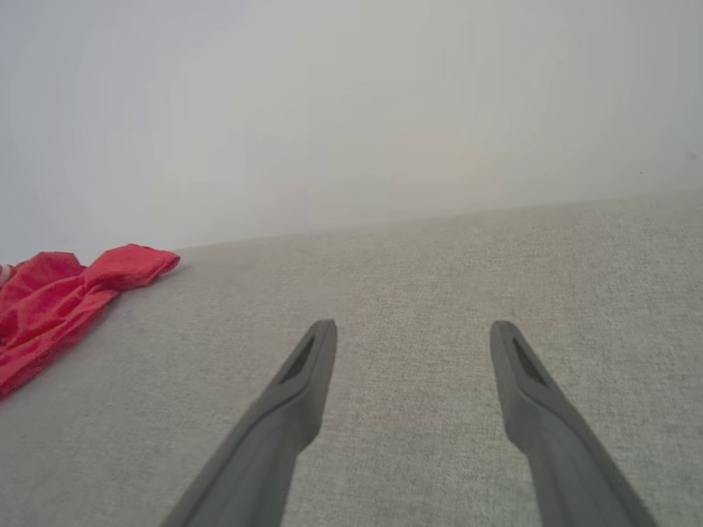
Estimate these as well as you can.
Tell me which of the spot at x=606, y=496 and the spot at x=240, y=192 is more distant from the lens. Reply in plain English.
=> Of the pair the spot at x=606, y=496 and the spot at x=240, y=192, the one farther out is the spot at x=240, y=192.
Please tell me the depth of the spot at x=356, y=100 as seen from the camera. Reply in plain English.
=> From the lens, the spot at x=356, y=100 is about 20.1 inches away.
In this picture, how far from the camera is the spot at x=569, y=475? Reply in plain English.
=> Seen from the camera, the spot at x=569, y=475 lies at a depth of 2.4 inches.
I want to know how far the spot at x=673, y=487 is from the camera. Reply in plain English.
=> The range from the camera to the spot at x=673, y=487 is 4.4 inches.
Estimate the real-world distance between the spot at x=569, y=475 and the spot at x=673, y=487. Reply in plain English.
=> Going straight from the spot at x=569, y=475 to the spot at x=673, y=487 covers 3.7 inches.
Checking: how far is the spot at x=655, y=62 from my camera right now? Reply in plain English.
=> Seen from the camera, the spot at x=655, y=62 lies at a depth of 14.3 inches.
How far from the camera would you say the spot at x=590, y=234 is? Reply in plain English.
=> The scene depth at the spot at x=590, y=234 is 9.6 inches.
